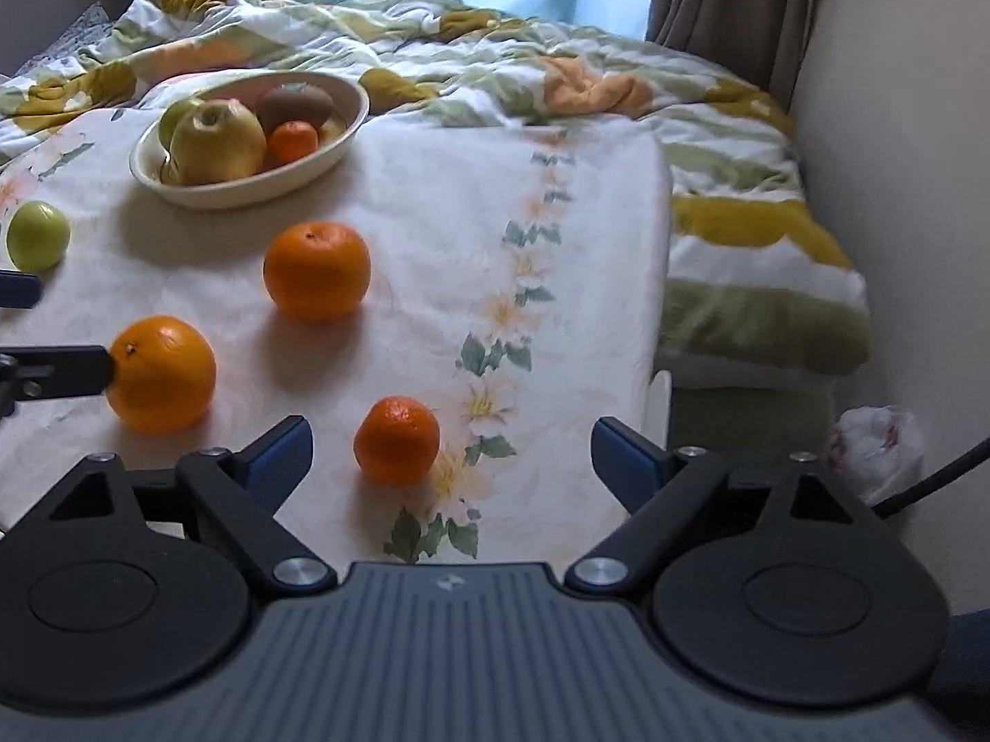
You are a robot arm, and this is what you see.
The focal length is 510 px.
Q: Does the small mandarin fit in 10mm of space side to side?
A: No
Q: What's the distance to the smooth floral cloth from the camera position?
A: 330mm
